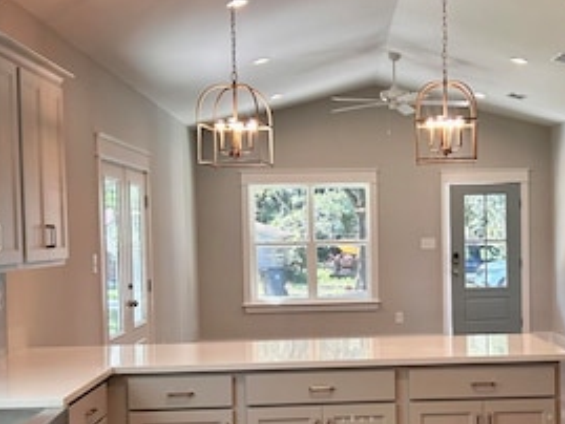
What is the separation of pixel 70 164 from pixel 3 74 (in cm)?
173

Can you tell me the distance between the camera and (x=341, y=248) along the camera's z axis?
33.4ft

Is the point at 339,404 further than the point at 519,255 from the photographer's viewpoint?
No

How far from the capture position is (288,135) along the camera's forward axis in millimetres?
10211

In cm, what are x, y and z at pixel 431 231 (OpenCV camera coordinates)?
(174, 23, 1008)

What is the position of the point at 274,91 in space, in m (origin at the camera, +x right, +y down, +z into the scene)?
(-0.06, -1.22, 9.09)

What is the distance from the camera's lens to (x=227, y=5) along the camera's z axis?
524 cm

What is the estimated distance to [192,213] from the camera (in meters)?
9.81

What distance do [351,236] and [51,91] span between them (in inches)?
249

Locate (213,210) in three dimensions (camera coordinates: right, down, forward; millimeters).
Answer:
(-762, -2, 10169)

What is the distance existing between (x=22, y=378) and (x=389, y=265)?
22.5 ft

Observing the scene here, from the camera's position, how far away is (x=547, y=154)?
10.1 metres

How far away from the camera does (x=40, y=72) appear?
4.02 m

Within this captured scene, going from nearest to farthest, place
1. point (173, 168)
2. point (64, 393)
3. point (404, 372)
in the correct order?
point (64, 393) → point (404, 372) → point (173, 168)

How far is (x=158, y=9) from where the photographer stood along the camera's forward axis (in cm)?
516

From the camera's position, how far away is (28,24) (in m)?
4.82

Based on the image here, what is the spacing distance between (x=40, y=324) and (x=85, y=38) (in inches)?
69.6

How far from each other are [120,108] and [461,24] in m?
2.63

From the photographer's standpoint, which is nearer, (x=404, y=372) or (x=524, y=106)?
(x=404, y=372)

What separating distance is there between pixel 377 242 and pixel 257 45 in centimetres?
397

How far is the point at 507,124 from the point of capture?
1017 centimetres

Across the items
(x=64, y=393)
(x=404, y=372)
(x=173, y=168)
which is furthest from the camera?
(x=173, y=168)

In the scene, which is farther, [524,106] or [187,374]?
[524,106]
